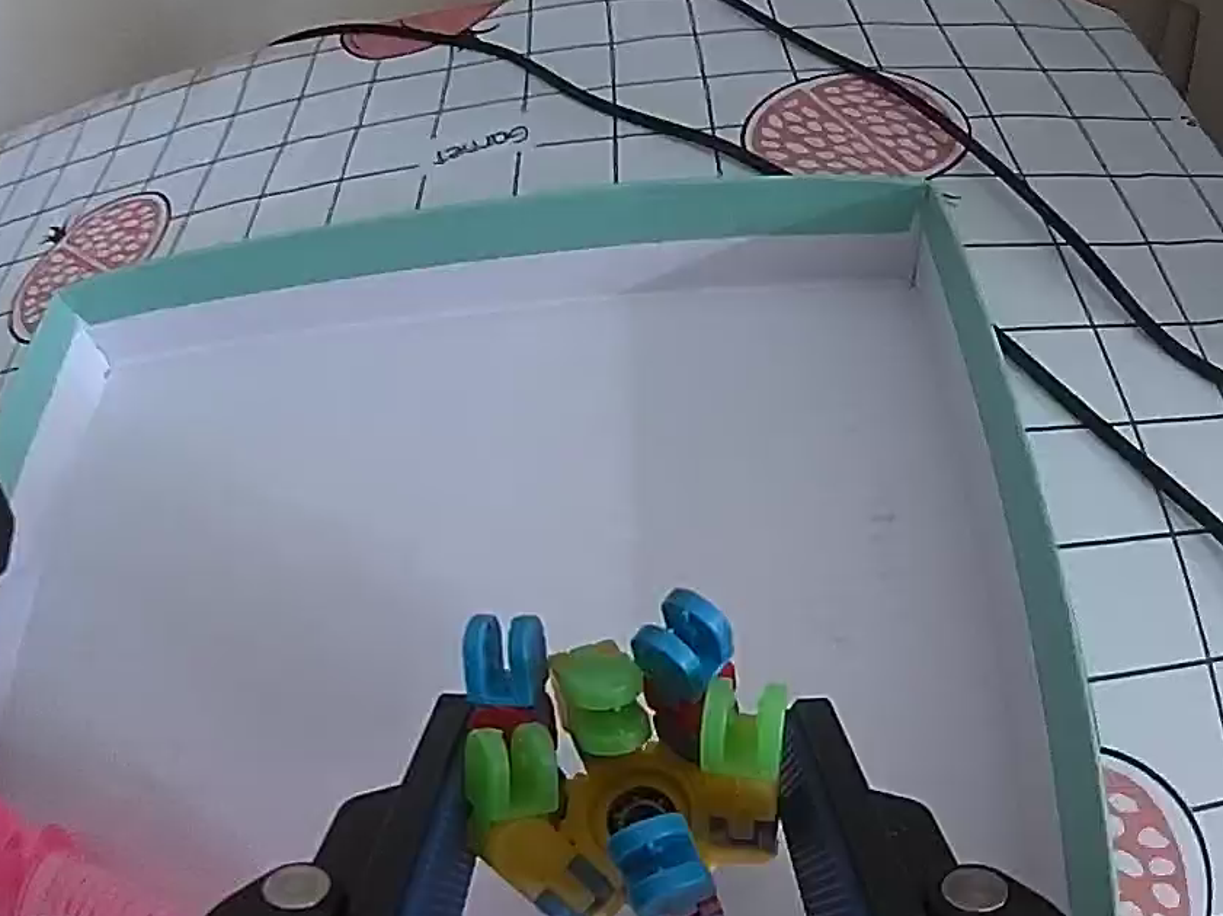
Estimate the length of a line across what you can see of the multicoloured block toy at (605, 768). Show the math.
Real size ≈ 3.7 cm
Edges: (464, 768), (778, 768)
Size in the image = 778 - 464 = 314 px
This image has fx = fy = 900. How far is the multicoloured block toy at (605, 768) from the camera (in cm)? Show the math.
Depth = focal length * real size / size in the image = 900 * 3.7 / 314 = 10.6 cm
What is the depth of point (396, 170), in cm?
25.9
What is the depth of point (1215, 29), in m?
0.304
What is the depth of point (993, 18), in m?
0.272
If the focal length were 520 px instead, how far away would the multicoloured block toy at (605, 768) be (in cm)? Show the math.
Depth = focal length * real size / size in the image = 520 * 3.7 / 314 = 6.1 cm
